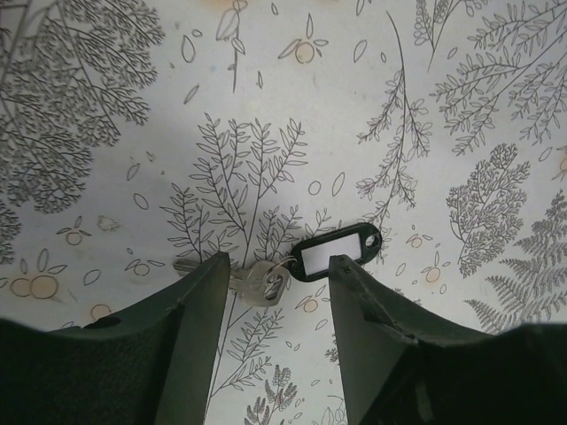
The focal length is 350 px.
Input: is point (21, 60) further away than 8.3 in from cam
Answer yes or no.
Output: no
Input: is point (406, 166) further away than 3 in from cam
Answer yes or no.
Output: yes
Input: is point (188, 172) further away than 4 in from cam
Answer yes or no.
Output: yes
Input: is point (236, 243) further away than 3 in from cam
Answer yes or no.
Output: yes
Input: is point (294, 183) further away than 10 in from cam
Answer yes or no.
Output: no
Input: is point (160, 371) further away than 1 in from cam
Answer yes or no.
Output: yes
